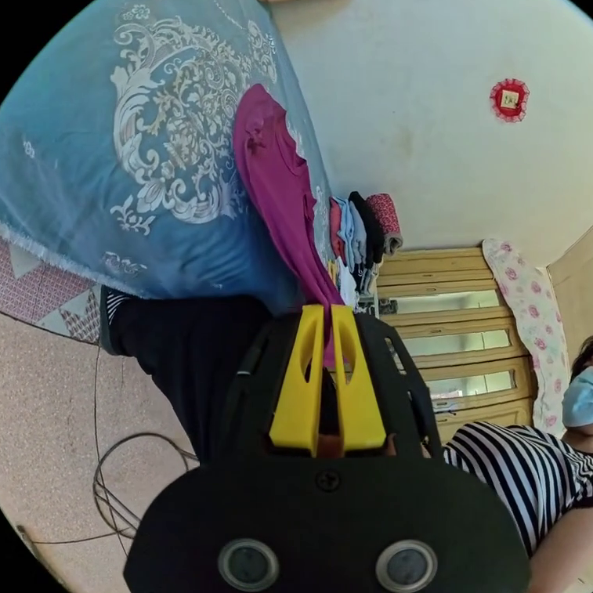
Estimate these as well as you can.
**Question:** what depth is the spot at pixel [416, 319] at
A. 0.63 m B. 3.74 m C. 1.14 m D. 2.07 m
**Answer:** D

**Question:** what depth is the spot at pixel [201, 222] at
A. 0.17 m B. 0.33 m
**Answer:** B

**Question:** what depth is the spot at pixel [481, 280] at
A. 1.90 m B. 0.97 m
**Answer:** A

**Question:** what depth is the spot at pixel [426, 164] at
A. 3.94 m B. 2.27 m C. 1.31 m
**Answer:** C

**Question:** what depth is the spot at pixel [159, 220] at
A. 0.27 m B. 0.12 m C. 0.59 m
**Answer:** A

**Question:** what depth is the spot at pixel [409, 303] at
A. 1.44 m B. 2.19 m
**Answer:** B

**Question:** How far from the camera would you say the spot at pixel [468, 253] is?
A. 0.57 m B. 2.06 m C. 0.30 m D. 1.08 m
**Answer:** B

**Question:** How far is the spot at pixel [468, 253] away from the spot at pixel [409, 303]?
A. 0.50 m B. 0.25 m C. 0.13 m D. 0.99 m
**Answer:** D

